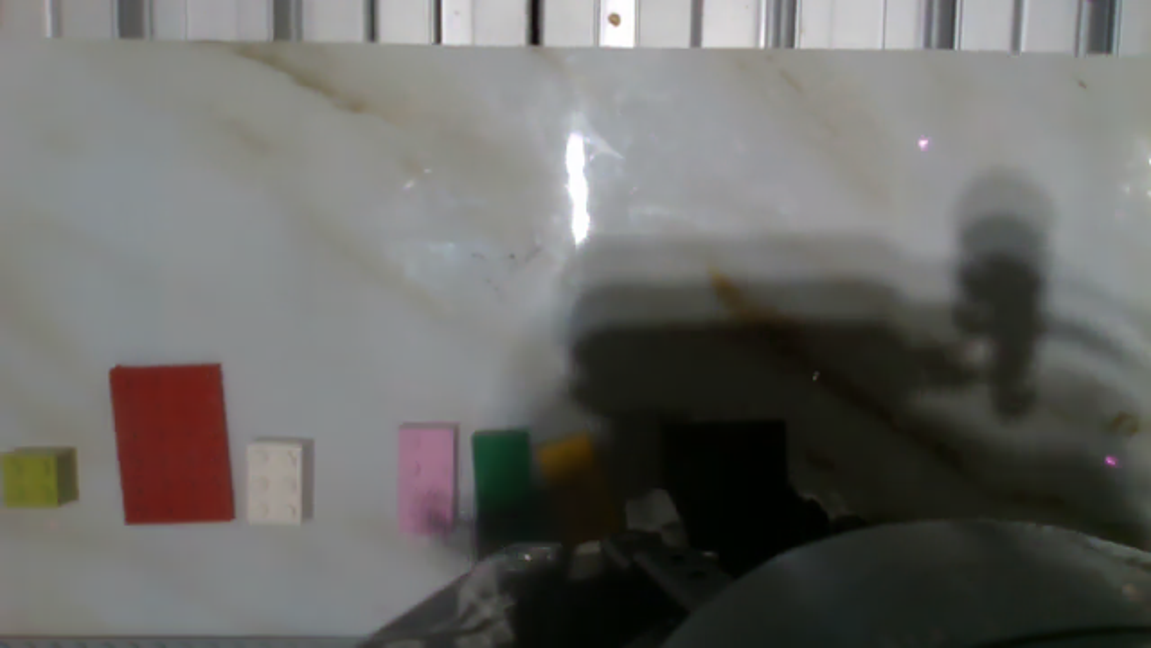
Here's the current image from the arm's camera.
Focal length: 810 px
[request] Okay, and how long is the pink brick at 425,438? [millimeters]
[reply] Roughly 33 mm at its longest.
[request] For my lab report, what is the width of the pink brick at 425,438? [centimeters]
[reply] Looks like 1.6 cm.
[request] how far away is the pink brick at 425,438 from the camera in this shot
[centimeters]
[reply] About 23.5 cm from the camera.
